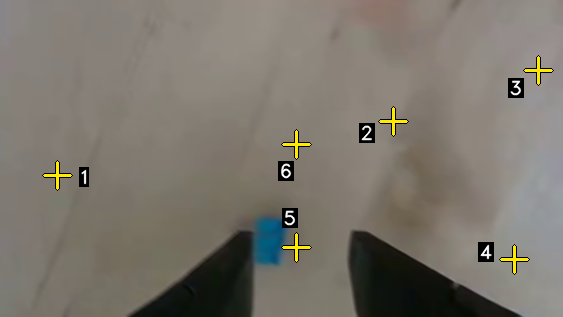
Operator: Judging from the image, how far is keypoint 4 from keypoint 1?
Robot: 17 centimetres
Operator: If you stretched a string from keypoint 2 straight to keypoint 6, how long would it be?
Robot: 4 centimetres
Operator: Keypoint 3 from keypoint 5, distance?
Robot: 11 centimetres
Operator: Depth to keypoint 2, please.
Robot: 15 centimetres
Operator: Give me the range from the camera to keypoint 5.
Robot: 14 centimetres
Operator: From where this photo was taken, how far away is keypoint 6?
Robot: 14 centimetres
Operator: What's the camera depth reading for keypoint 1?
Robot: 13 centimetres
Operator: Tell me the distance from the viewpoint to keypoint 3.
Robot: 16 centimetres
